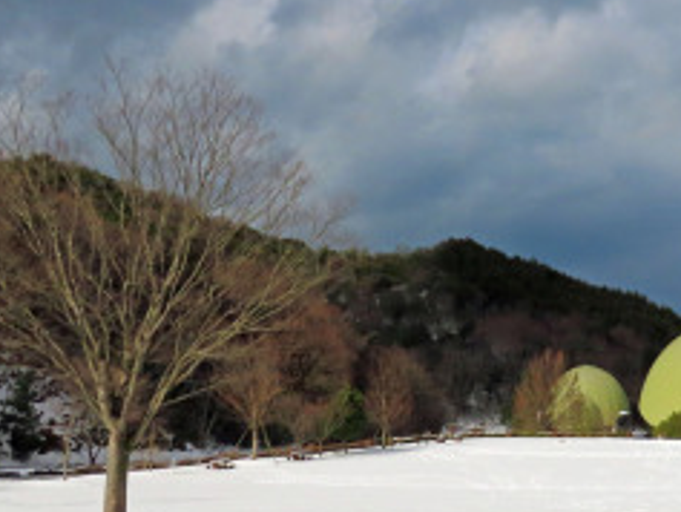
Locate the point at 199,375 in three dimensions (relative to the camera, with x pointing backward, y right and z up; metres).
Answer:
(-72.75, -8.37, -7.36)

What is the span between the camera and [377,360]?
77924mm

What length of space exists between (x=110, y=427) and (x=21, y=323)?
5.98 metres

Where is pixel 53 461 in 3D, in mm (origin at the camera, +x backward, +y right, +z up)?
(-60369, -13972, -10266)

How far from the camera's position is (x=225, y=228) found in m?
26.2

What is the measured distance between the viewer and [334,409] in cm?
6375

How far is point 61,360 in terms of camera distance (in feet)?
81.1

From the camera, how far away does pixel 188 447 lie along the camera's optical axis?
2804 inches

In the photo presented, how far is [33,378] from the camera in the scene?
2677 inches

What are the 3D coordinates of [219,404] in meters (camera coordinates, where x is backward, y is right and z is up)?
(-70.78, -6.97, -8.91)

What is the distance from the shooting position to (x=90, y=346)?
77.5 feet

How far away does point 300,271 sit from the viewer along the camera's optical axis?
25679mm

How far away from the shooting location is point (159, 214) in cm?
2628
